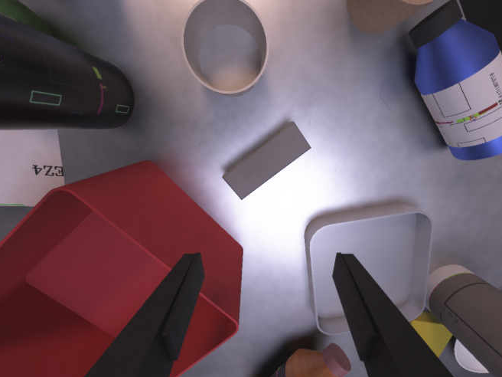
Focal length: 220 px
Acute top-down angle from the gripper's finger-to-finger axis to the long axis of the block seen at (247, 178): 37°
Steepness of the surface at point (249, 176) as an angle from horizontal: 0°
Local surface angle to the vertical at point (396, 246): 90°
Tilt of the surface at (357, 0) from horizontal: 88°
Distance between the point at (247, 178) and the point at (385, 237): 16.9cm
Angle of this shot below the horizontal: 74°
